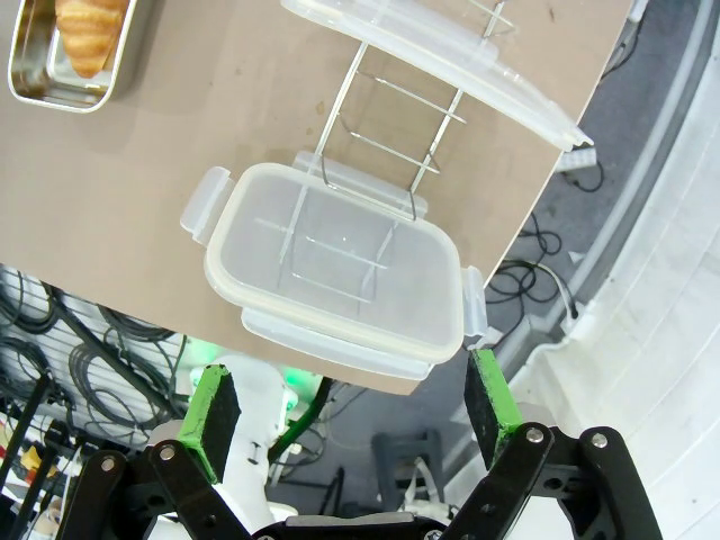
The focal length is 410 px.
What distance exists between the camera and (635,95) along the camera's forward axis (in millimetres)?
1109

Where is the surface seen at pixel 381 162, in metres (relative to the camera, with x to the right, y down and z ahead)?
(0.019, -0.102, 0.351)

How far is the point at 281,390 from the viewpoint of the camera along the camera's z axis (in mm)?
641

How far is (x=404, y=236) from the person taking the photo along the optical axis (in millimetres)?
320

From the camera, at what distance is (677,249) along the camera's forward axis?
3.523 feet

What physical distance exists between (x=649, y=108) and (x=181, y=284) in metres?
1.566

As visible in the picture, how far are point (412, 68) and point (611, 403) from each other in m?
1.342

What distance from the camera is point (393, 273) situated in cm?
29.2

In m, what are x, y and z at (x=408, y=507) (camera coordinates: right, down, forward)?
(0.202, 0.949, 1.504)

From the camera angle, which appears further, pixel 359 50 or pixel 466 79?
pixel 359 50

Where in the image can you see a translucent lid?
(338, 271)

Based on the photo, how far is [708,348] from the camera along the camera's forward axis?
0.867 meters

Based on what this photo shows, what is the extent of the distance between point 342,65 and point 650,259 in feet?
4.494

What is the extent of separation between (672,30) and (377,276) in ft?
5.228

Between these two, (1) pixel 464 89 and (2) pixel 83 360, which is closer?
(1) pixel 464 89

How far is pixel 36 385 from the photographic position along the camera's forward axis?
0.662 meters

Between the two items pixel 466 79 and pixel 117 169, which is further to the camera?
pixel 117 169

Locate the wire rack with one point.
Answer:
[388, 125]

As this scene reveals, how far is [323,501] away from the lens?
2122 mm
